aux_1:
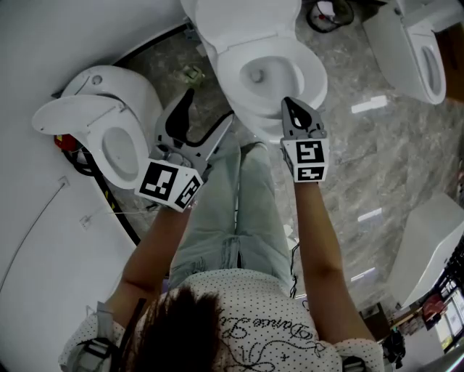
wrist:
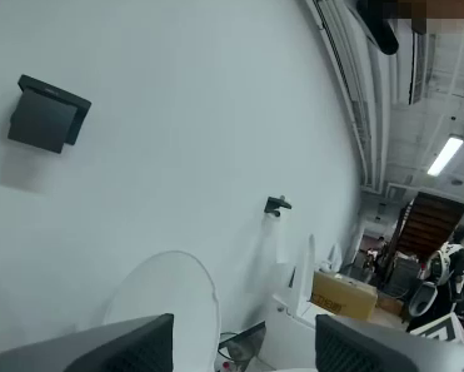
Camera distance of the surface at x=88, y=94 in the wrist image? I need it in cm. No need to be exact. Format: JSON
{"value_cm": 45}
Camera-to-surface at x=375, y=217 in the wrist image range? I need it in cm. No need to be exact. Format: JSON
{"value_cm": 469}
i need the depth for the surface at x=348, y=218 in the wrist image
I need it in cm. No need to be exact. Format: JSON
{"value_cm": 329}
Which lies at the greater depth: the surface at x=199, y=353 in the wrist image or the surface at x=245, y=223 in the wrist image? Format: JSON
{"value": "surface at x=245, y=223 in the wrist image"}
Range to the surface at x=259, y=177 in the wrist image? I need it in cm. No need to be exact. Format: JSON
{"value_cm": 103}
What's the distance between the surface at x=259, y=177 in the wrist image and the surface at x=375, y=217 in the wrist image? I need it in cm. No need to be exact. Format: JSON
{"value_cm": 555}
